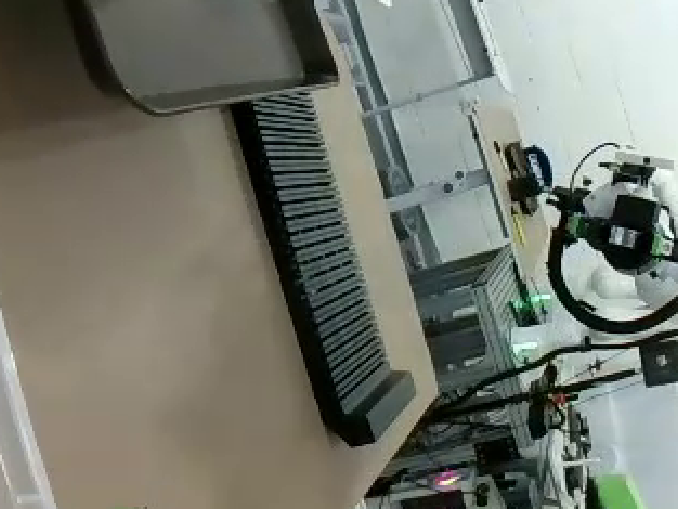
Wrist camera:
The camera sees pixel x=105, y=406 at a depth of 0.482 m.
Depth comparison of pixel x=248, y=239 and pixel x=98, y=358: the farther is pixel x=248, y=239.
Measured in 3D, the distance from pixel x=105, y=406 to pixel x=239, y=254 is 0.256 m.
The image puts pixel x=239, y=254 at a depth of 0.711 m.
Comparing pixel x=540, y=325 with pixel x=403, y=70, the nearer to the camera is pixel x=540, y=325.
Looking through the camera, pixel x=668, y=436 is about 2.519 m away.
